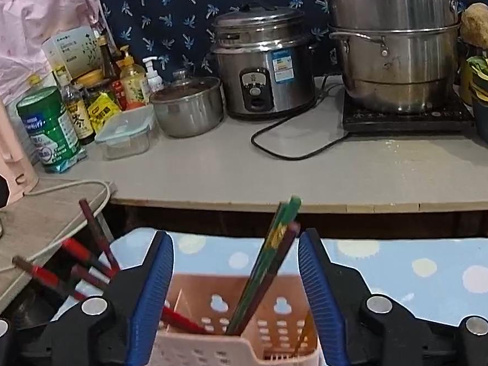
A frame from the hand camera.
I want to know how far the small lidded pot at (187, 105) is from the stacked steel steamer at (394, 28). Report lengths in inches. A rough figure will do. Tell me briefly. Best guess: 20 inches.
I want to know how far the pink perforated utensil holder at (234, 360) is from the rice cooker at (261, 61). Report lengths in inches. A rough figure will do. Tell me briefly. Best guess: 25 inches.
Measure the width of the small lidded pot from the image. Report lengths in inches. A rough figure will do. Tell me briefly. roughly 7 inches
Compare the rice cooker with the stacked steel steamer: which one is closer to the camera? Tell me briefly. The stacked steel steamer is in front.
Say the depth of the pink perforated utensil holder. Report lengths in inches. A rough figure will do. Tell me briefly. About 9 inches from the camera.
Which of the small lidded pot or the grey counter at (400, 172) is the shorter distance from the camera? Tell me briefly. Closer: the grey counter
